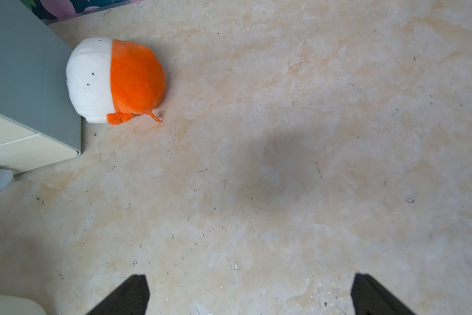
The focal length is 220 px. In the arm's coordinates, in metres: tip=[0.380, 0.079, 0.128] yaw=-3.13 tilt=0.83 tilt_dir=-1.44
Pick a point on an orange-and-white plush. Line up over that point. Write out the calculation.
Orange-and-white plush: at (115, 72)
Going straight down, the gripper lands at: (255, 269)
Error right in the image ≈ -0.134 m
Error up in the image ≈ 0.169 m
Image right, in the arm's axes = (cos(yaw), sin(yaw)) = (cos(-3.13), sin(-3.13)) = (-1.000, -0.012)
Image up, in the arm's axes = (-sin(yaw), cos(yaw)) = (0.012, -1.000)
Move = error right * image right + error up * image up = -0.134 * (-1.000, -0.012) + 0.169 * (0.012, -1.000) = (0.136, -0.167) m
Target = tip + move = (0.380, 0.079) + (0.136, -0.167) = (0.516, -0.088) m
Distance to move = sqrt(0.136^2 + (-0.167)^2) = 0.215 m
Lined up before moving (within 0.02 m)? 0.215 >= 0.02, so no
